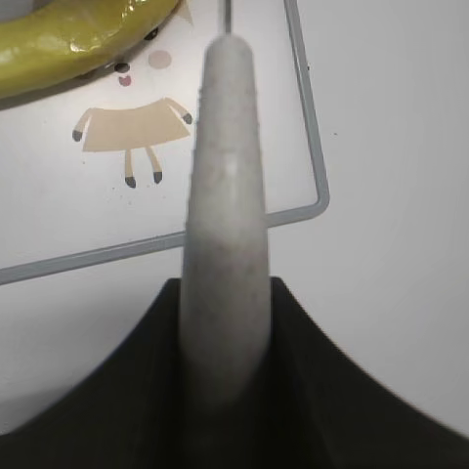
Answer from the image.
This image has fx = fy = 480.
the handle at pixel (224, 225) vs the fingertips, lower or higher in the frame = Higher
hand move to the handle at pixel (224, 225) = Left: 0.0 inches, up: 1.4 inches and back: 0.8 inches
